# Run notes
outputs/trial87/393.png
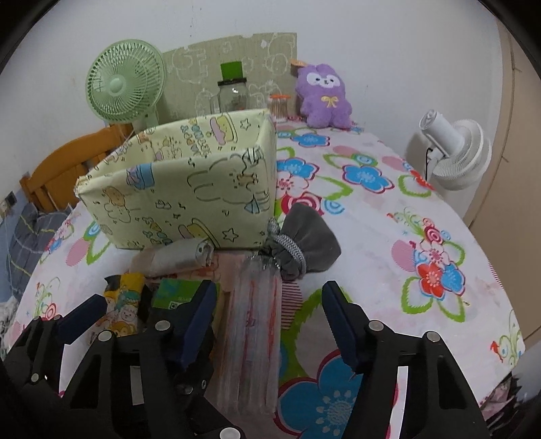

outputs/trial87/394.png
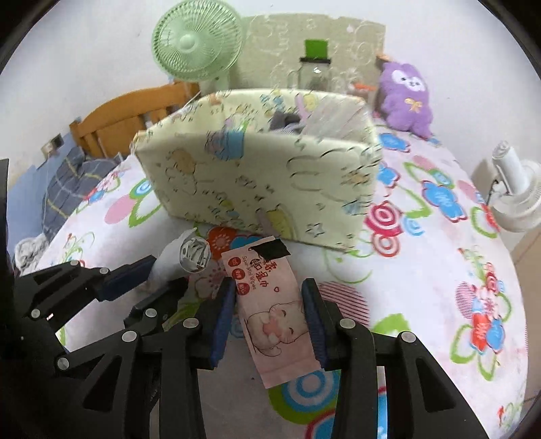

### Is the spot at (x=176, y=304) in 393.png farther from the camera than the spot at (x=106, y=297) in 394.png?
yes

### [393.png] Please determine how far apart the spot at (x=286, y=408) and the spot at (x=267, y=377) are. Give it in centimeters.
3.4 cm

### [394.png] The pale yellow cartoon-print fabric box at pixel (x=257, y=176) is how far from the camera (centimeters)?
13.5 cm

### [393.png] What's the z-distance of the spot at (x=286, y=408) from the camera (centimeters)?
9.7 cm

